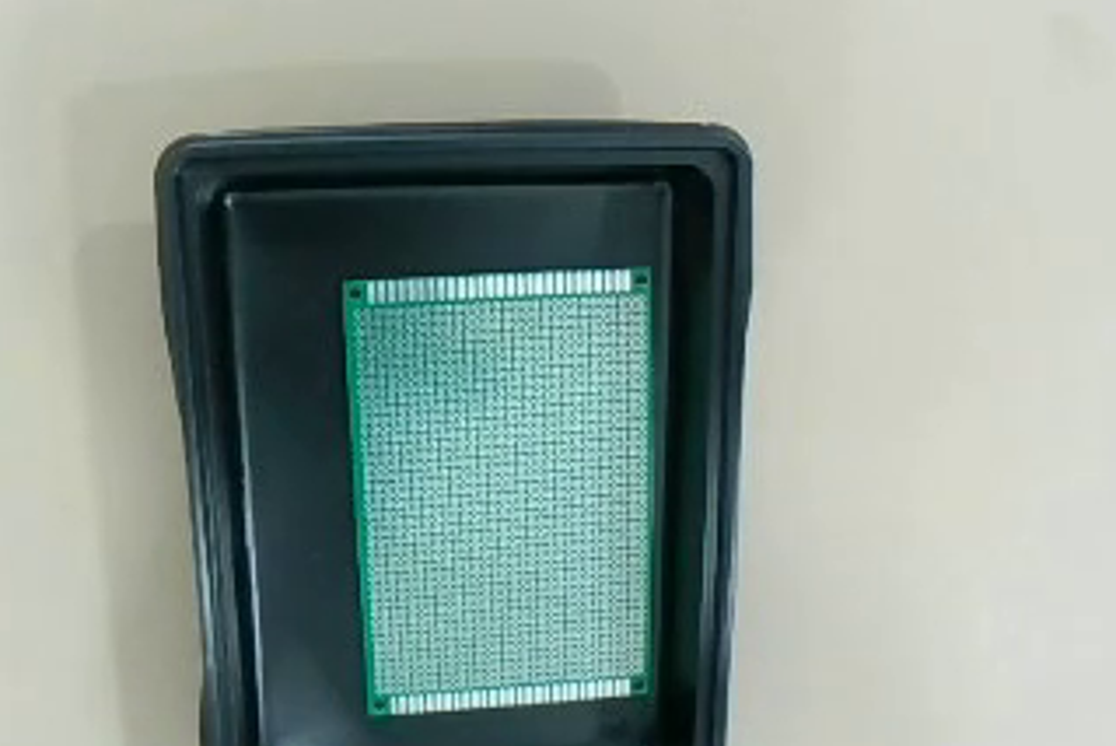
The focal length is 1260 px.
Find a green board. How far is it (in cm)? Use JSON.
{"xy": [502, 387], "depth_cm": 32.1}
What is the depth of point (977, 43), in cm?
30.6
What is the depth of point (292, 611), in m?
0.335
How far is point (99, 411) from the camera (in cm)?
31.9
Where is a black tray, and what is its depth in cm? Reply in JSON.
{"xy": [271, 218], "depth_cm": 30.5}
